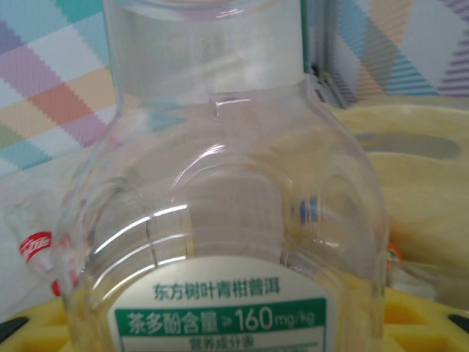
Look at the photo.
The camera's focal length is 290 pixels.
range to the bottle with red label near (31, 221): 632 mm
